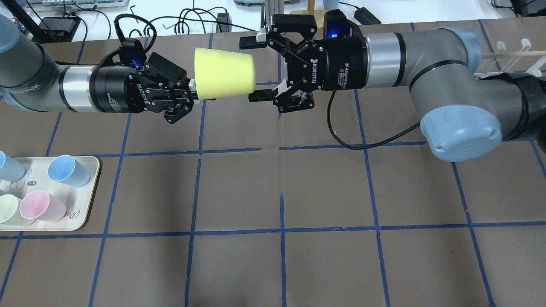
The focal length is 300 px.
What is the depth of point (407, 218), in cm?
77.8
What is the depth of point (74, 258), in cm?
78.2
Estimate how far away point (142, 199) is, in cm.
83.8
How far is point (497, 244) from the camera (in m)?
0.74
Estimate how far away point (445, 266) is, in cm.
72.9
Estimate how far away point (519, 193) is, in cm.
79.7
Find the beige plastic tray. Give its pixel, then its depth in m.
(55, 193), 0.865 m
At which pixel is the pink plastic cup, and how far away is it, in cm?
(35, 204), 80.5 cm
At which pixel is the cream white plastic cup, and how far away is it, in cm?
(10, 212), 77.3 cm
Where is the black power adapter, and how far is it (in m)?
(362, 15), 1.163 m
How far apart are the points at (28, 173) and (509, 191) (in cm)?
137.7
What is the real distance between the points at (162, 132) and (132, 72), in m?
0.50
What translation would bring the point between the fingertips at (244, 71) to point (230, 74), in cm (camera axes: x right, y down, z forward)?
-1.9, 0.9, -1.4
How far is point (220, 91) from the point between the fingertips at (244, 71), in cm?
4.6
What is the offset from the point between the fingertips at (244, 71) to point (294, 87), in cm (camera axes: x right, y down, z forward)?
7.3, 2.3, 0.3
